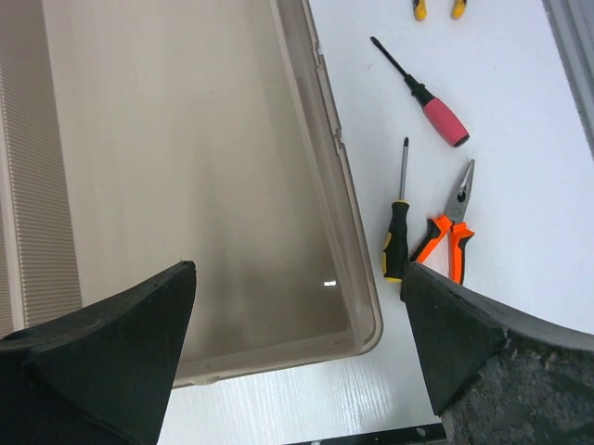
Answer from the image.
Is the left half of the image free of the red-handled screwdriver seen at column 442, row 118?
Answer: yes
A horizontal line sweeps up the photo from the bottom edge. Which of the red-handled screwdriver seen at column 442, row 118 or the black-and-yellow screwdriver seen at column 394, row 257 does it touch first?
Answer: the black-and-yellow screwdriver
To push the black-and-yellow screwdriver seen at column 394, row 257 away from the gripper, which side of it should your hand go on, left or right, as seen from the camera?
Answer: left
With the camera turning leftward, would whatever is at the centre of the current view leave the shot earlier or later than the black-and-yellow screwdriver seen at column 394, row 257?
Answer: later
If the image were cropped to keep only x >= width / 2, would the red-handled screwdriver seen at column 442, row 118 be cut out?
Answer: no
